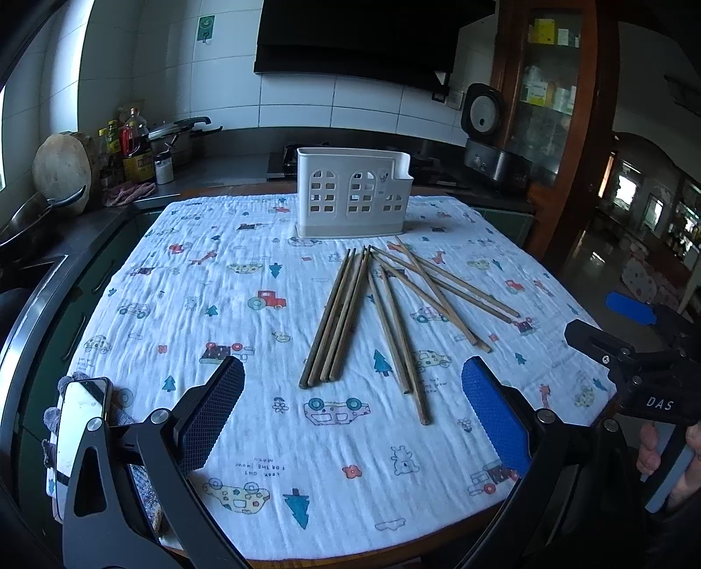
- the surface at x=231, y=208 ↔ the surface at x=368, y=361 distance: 45 centimeters
- the surface at x=176, y=335 rearward offset from the surface at x=498, y=425: 17 centimeters
- point-to-point distance the surface at x=184, y=210–the surface at x=520, y=166: 125 centimeters
- deeper object, the surface at x=231, y=208 vs the surface at x=368, y=361: The surface at x=231, y=208
- farther from lens, the surface at x=184, y=210 or the surface at x=520, y=166: The surface at x=520, y=166
- the surface at x=550, y=336 z-depth: 30 centimeters
- straight-line distance the surface at x=498, y=425 to the surface at x=550, y=336: 33 centimeters
